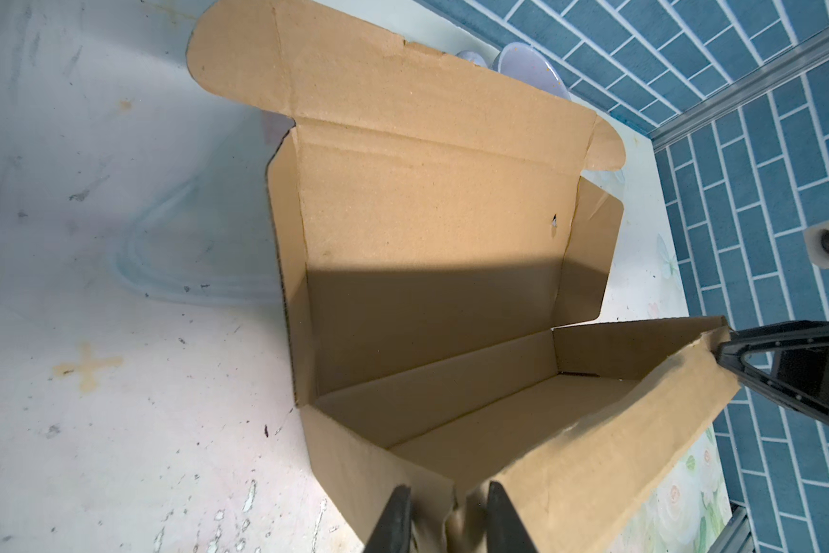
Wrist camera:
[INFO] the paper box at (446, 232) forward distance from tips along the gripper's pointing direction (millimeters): 190
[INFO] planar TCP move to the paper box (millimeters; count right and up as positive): [-1, +21]
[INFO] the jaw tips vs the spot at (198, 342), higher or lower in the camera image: lower
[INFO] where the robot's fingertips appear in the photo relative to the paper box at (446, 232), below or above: below
